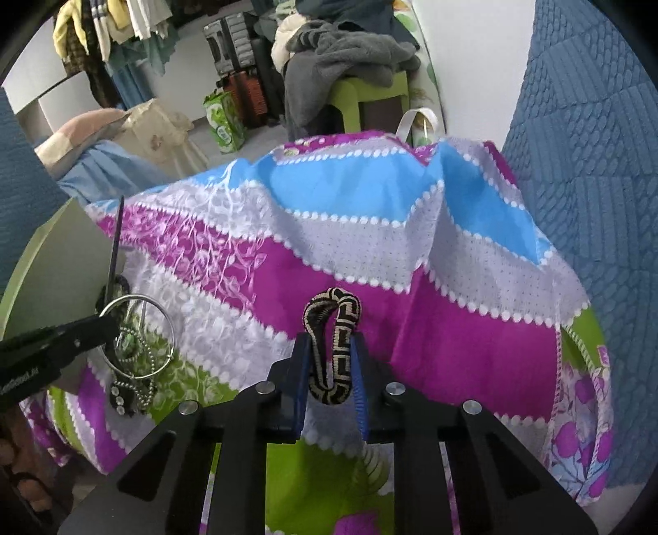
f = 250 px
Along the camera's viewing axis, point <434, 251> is 12.5 centimetres out.
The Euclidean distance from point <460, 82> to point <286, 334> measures 62.6 centimetres.
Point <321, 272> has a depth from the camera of 18.3 centimetres.
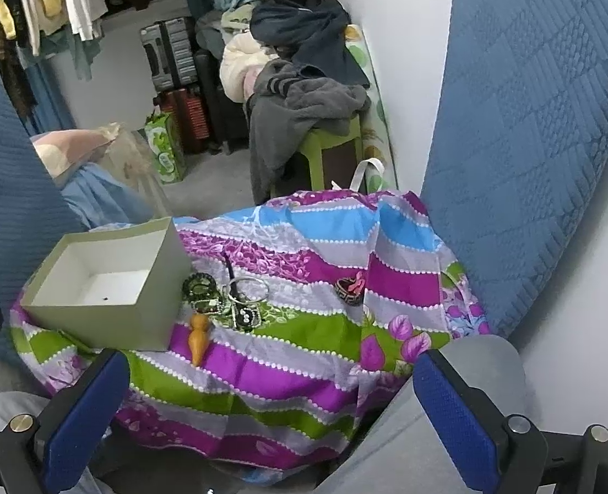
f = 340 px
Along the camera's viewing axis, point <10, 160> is 43.3 centimetres out.
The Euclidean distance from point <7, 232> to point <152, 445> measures 44.8 centimetres.
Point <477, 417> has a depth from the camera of 7.1 centimetres.
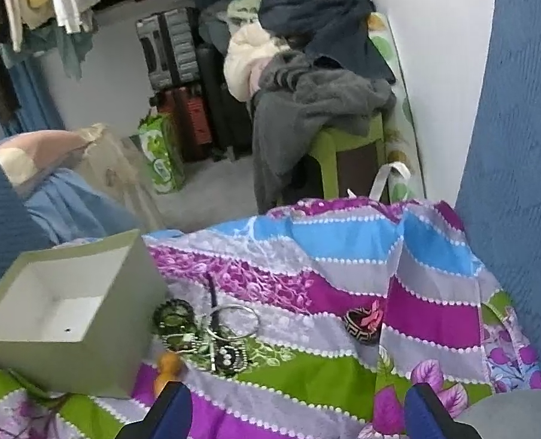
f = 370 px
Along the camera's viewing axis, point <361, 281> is 46.6 centimetres out.
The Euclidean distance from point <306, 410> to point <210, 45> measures 163.8 centimetres.
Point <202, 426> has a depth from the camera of 31.4 centimetres.
